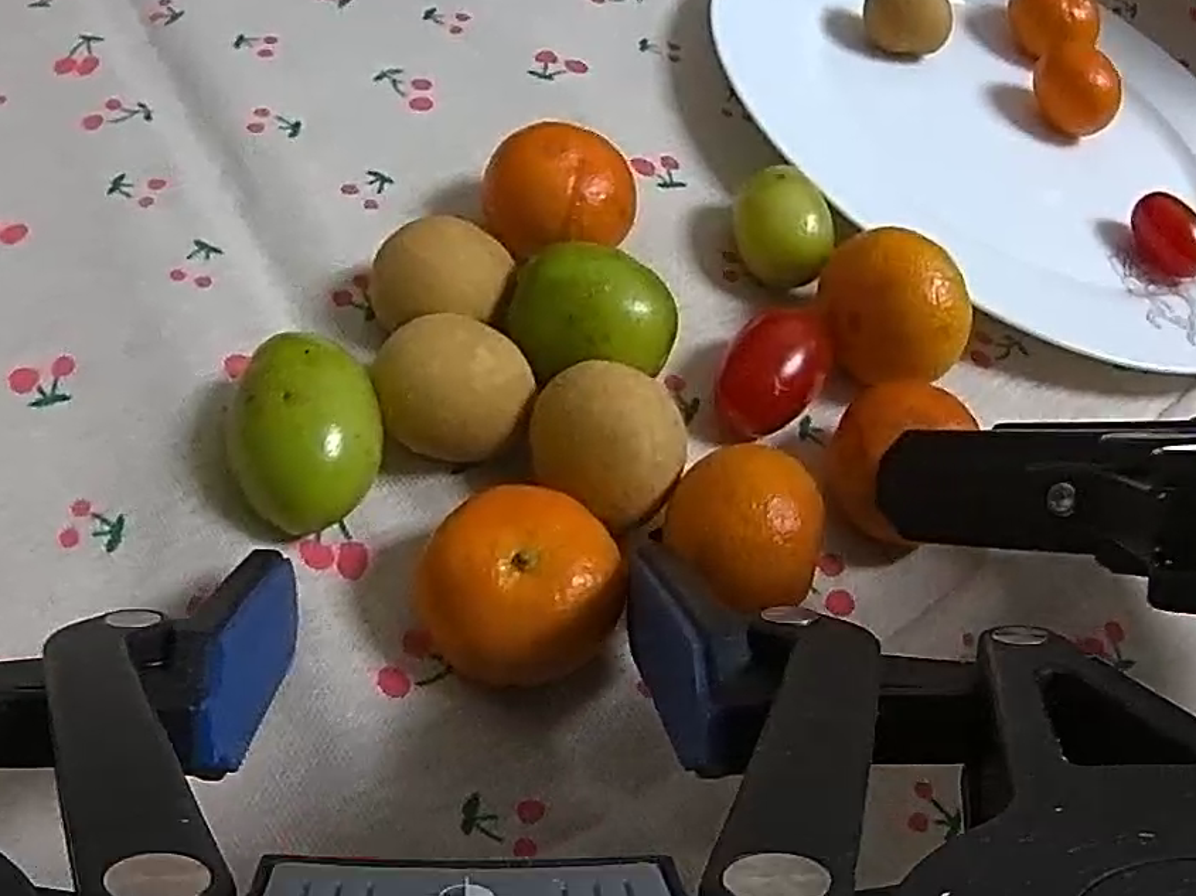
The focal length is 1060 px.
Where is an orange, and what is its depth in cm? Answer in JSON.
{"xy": [518, 588], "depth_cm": 15.5}
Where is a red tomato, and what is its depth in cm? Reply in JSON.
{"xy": [777, 364], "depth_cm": 20.2}
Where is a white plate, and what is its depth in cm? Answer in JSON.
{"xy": [943, 147], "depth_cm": 27.8}
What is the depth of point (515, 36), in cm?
29.1
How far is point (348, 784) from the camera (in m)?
0.15
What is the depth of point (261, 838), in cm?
14.5
